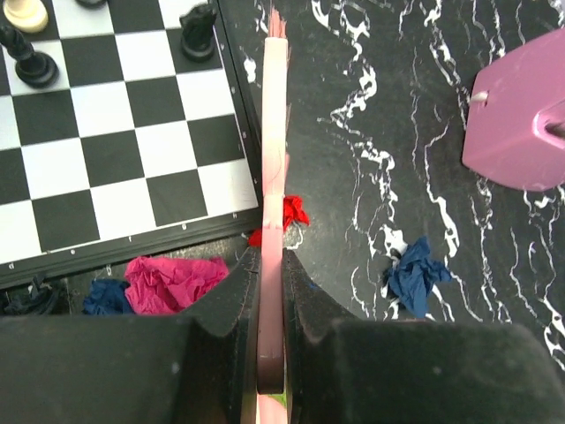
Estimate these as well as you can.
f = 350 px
- What's the z-distance of the spot at (310,252) from the camera? No need to be exact.
- About 27 cm.
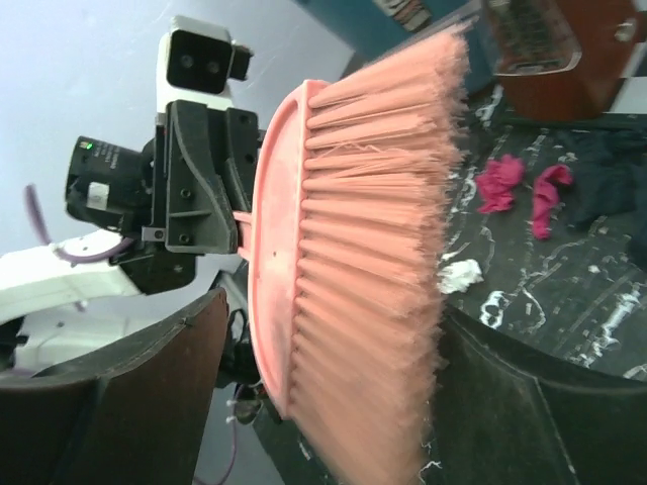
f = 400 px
- What's the z-distance of the spot at (400,221) from the camera? No need to be exact.
- About 9 cm.
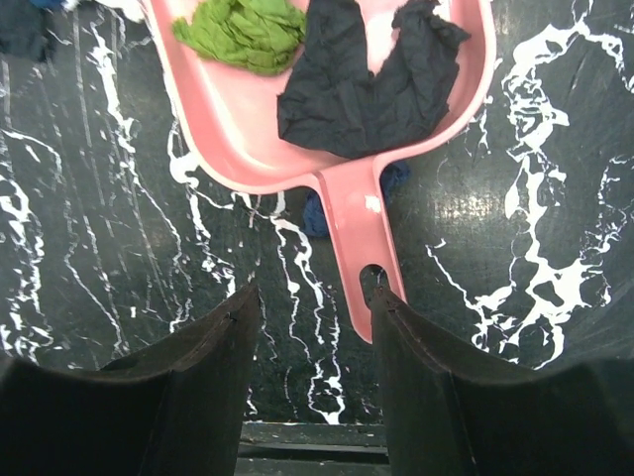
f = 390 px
- What's the z-distance of the spot at (516,175) from the camera? No need to be exact.
- About 19 cm.
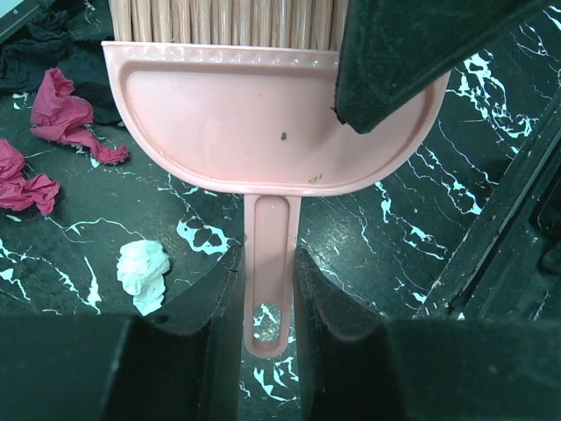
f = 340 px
- What's the z-distance of the spot at (217,279) from the camera? No need to be exact.
- About 10 cm.
